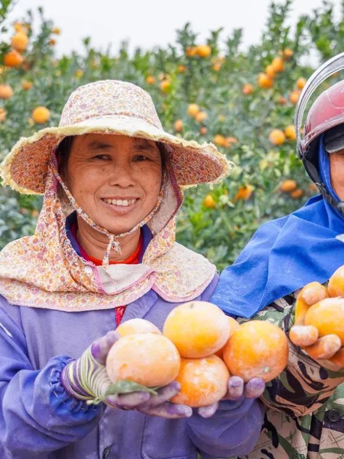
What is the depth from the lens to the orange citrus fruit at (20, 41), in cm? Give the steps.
Opposite edges: (19, 31), (19, 52)
Physical size parallel to the image plane ~ 13.3 cm
Size in pixels = 52 - 31 = 21 px
Focal length ~ 660 px
Depth = focal length * physical size / size in pixels = 660 * 13.3 / 21 = 418.0 cm
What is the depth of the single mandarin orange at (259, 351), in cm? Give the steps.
Opposite edges: (222, 350), (288, 350)
Physical size parallel to the image plane ~ 14.2 cm
Size in pixels = 288 - 222 = 66 px
Depth = focal length * physical size / size in pixels = 660 * 14.2 / 66 = 142.0 cm
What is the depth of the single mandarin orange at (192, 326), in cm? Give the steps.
Opposite edges: (162, 329), (230, 329)
Physical size parallel to the image plane ~ 13.9 cm
Size in pixels = 230 - 162 = 68 px
Depth = focal length * physical size / size in pixels = 660 * 13.9 / 68 = 134.9 cm
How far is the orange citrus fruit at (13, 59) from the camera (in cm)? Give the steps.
Opposite edges: (3, 58), (24, 58)
Physical size parallel to the image plane ~ 12.8 cm
Size in pixels = 24 - 3 = 21 px
Depth = focal length * physical size / size in pixels = 660 * 12.8 / 21 = 402.3 cm
